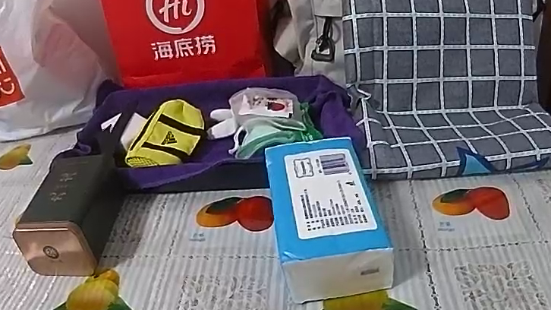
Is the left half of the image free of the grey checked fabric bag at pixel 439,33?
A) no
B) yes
B
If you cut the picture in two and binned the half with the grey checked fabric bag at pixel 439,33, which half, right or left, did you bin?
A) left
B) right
B
